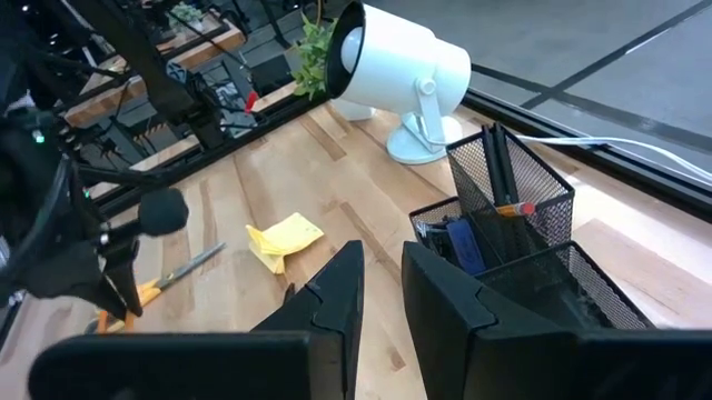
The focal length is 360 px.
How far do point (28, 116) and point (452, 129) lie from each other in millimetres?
449

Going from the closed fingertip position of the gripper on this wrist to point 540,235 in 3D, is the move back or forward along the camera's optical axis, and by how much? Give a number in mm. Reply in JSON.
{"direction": "forward", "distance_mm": 155}

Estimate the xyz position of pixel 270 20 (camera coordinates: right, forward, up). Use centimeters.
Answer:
(-106.3, 456.6, 223.4)

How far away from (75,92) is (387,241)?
1810 mm

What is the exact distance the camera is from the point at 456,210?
359 millimetres

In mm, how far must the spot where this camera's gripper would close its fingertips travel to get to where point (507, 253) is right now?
205

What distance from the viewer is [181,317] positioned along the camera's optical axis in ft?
1.358

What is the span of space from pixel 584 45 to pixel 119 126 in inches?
100.44

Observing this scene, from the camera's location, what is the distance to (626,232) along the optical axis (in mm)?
311

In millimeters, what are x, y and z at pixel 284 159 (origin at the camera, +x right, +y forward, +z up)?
(-117, 601, 61)

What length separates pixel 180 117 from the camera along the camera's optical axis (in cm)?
62.2

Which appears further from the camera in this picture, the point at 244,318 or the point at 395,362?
the point at 244,318

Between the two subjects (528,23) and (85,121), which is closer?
(85,121)

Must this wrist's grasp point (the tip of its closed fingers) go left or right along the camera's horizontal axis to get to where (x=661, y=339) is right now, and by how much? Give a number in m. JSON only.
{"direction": "right", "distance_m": 0.020}

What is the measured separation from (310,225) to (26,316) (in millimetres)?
447

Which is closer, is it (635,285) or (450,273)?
(450,273)

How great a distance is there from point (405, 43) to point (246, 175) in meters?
0.349

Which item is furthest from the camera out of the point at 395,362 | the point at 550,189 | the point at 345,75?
the point at 345,75

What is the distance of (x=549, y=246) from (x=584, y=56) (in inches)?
90.98

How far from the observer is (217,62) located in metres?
1.543

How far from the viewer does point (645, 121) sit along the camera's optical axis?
1547 millimetres

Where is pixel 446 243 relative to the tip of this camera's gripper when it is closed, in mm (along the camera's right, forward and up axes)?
(74, 222, -25)

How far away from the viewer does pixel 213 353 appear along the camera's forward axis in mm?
34

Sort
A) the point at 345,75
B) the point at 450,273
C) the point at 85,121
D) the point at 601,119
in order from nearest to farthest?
the point at 450,273 → the point at 345,75 → the point at 85,121 → the point at 601,119

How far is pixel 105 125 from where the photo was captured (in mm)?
1520

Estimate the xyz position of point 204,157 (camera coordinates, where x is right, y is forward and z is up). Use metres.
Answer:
(-0.279, 0.668, 0.072)

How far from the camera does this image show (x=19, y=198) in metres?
0.292
